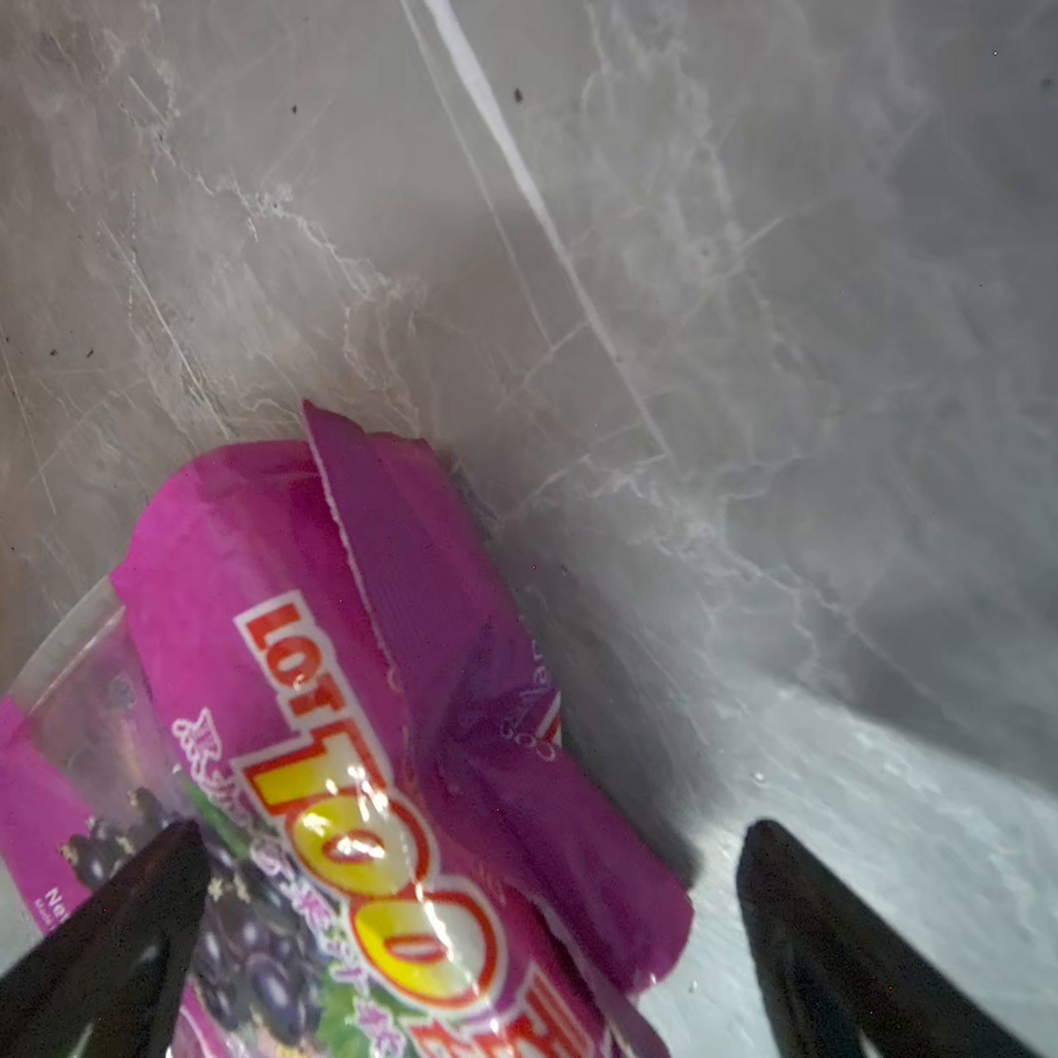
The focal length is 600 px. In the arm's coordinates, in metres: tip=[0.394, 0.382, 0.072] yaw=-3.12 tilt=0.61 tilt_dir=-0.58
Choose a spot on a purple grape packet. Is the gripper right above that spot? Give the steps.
Purple grape packet: pixel (376, 733)
Spot straight below the gripper: (463, 852)
Offset right in the image ≈ -0.008 m
Offset up in the image ≈ 0.022 m
Image right, in the arm's axes = (cos(yaw), sin(yaw)) = (cos(-3.12), sin(-3.12)) = (-1.000, -0.022)
Image up, in the arm's axes = (-sin(yaw), cos(yaw)) = (0.022, -1.000)
Move = offset right × image right + offset up × image up = -0.008 × (-1.000, -0.022) + 0.022 × (0.022, -1.000) = (0.008, -0.022) m
New position = tip + move = (0.394, 0.382) + (0.008, -0.022) = (0.402, 0.360) m
Length of the move = √(0.008² + (-0.022)²) = 0.023 m
Lined up (within 0.02 m)? 0.023 ≥ 0.02, so no
